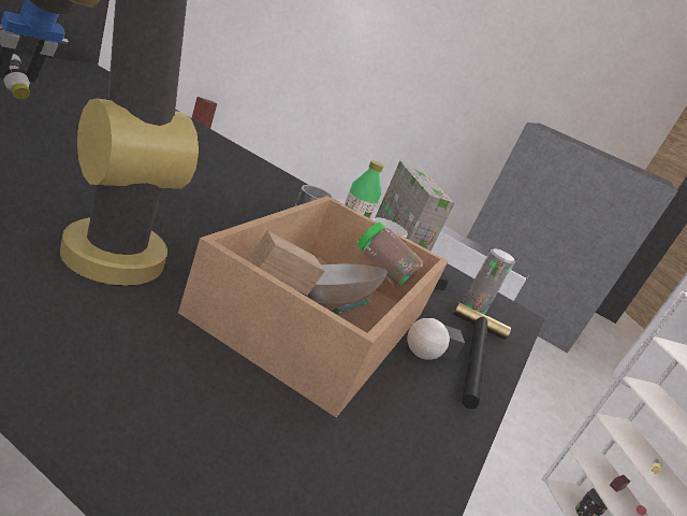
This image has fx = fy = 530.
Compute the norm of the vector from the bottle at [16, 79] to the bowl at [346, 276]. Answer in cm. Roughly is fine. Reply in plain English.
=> The segment joining the bottle at [16, 79] and the bowl at [346, 276] has a length of 76 cm.
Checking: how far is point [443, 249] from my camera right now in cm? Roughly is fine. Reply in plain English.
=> As far as I can tell, point [443, 249] is 272 cm from the camera.
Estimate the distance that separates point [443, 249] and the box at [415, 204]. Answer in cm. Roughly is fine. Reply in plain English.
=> The distance separating point [443, 249] and the box at [415, 204] is roughly 165 cm.
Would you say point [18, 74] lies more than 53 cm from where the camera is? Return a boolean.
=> true
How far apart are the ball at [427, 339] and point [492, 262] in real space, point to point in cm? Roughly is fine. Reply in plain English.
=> Between the ball at [427, 339] and point [492, 262], the distance is 30 cm.
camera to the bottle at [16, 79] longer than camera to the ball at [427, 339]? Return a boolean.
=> true
